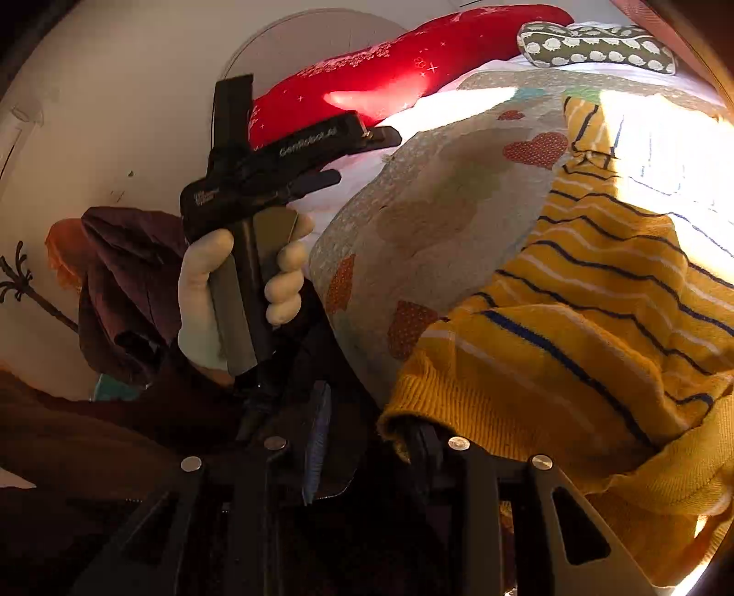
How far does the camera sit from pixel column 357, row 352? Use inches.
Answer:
10.4
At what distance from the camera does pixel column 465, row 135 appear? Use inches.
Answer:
13.8
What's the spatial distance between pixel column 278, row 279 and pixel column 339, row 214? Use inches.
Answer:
10.6
